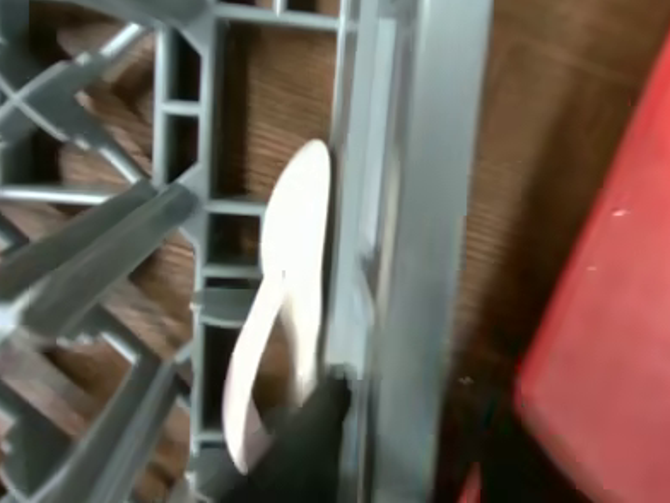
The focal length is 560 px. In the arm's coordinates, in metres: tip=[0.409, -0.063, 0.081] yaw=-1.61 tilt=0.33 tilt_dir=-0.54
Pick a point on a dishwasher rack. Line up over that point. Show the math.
Dishwasher rack: at (431, 91)
Going straight down, the gripper lands at: (407, 392)
Error right in the picture: about -0.002 m
Error up in the picture: about 0.050 m
Picture right, in the arm's axes = (cos(yaw), sin(yaw)) = (cos(-1.61), sin(-1.61)) = (-0.039, -0.999)
Picture up, in the arm's axes = (-sin(yaw), cos(yaw)) = (0.999, -0.039)
Move = error right * picture right + error up * picture up = -0.002 * (-0.039, -0.999) + 0.050 * (0.999, -0.039) = (0.050, 0.000) m
Goal = tip + move = (0.409, -0.063) + (0.050, 0.000) = (0.459, -0.063) m
Length of the move = sqrt(0.050^2 + 0.000^2) = 0.050 m
Lined up to begin with (within 0.02 m)? 0.050 >= 0.02, so no
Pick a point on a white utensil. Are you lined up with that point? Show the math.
White utensil: at (293, 257)
Going straight down, the gripper lands at: (407, 392)
Error right in the picture: about -0.020 m
Error up in the picture: about 0.014 m
Picture right, in the arm's axes = (cos(yaw), sin(yaw)) = (cos(-1.61), sin(-1.61)) = (-0.039, -0.999)
Picture up, in the arm's axes = (-sin(yaw), cos(yaw)) = (0.999, -0.039)
Move = error right * picture right + error up * picture up = -0.020 * (-0.039, -0.999) + 0.014 * (0.999, -0.039) = (0.015, 0.019) m
Goal = tip + move = (0.409, -0.063) + (0.015, 0.019) = (0.424, -0.044) m
Length of the move = sqrt(0.015^2 + 0.019^2) = 0.024 m
Lined up (within 0.02 m)? 0.024 >= 0.02, so no
